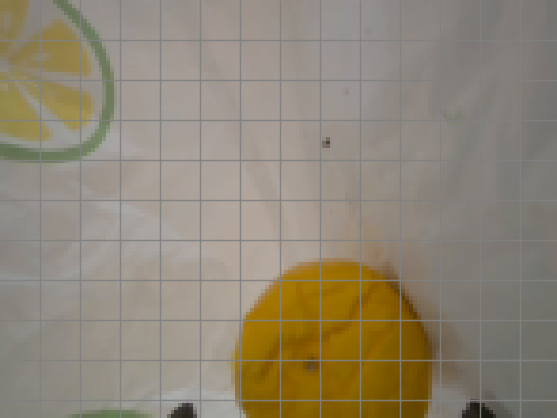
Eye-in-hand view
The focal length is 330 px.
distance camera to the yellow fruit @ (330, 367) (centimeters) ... 8
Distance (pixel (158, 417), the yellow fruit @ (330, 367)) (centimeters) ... 21
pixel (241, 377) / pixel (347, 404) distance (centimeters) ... 3
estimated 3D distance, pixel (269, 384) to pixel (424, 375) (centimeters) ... 4
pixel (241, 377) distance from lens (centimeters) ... 9
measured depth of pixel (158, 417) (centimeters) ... 24
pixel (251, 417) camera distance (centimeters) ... 9
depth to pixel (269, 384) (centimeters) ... 9
